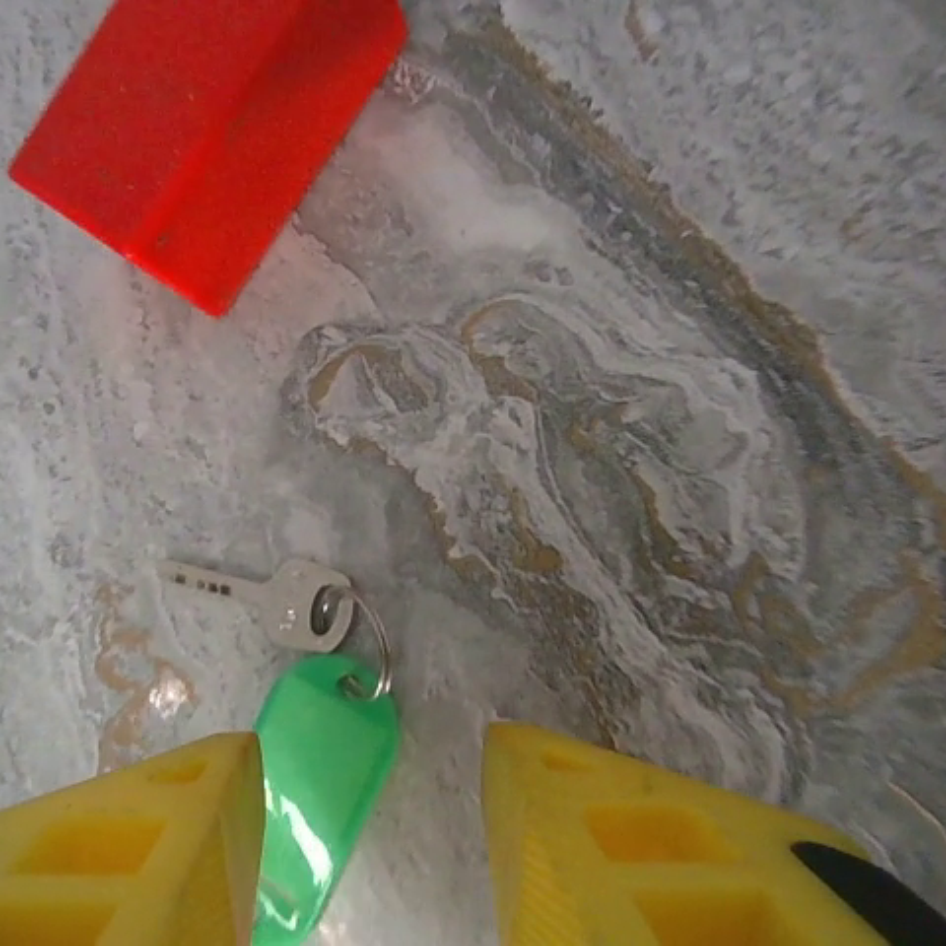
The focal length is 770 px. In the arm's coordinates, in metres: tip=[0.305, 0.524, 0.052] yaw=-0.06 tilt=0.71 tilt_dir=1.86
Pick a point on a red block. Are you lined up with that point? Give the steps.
Red block: pixel (190, 129)
Spot straight below the gripper: (420, 740)
Gap right in the picture ≈ -0.022 m
Gap up in the picture ≈ 0.086 m
Picture right, in the arm's axes = (cos(yaw), sin(yaw)) = (cos(-0.06), sin(-0.06)) = (0.998, -0.060)
Picture up, in the arm's axes = (-sin(yaw), cos(yaw)) = (0.060, 0.998)
Move = gap right * picture right + gap up * picture up = -0.022 * (0.998, -0.060) + 0.086 * (0.060, 0.998) = (-0.017, 0.087) m
Target = tip + move = (0.305, 0.524) + (-0.017, 0.087) = (0.288, 0.611) m
Distance to move = sqrt((-0.017)^2 + 0.087^2) = 0.089 m
Lined up (within 0.02 m)? 0.089 >= 0.02, so no
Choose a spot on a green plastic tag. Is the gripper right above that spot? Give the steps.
Green plastic tag: pixel (330, 740)
Spot straight below the gripper: (420, 740)
Gap right in the picture ≈ -0.013 m
Gap up in the picture ≈ 0.000 m
Picture right, in the arm's axes = (cos(yaw), sin(yaw)) = (cos(-0.06), sin(-0.06)) = (0.998, -0.060)
Picture up, in the arm's axes = (-sin(yaw), cos(yaw)) = (0.060, 0.998)
Move = gap right * picture right + gap up * picture up = -0.013 * (0.998, -0.060) + 0.000 * (0.060, 0.998) = (-0.013, 0.001) m
Target = tip + move = (0.305, 0.524) + (-0.013, 0.001) = (0.292, 0.525) m
Distance to move = sqrt((-0.013)^2 + 0.001^2) = 0.013 m
Lined up (within 0.02 m)? 0.013 < 0.02, so yes
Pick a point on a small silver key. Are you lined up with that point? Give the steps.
Small silver key: pixel (298, 619)
Spot straight below the gripper: (420, 740)
Gap right in the picture ≈ -0.018 m
Gap up in the picture ≈ 0.018 m
Picture right, in the arm's axes = (cos(yaw), sin(yaw)) = (cos(-0.06), sin(-0.06)) = (0.998, -0.060)
Picture up, in the arm's axes = (-sin(yaw), cos(yaw)) = (0.060, 0.998)
Move = gap right * picture right + gap up * picture up = -0.018 * (0.998, -0.060) + 0.018 * (0.060, 0.998) = (-0.017, 0.019) m
Target = tip + move = (0.305, 0.524) + (-0.017, 0.019) = (0.288, 0.543) m
Distance to move = sqrt((-0.017)^2 + 0.019^2) = 0.025 m
Lined up (within 0.02 m)? 0.025 >= 0.02, so no
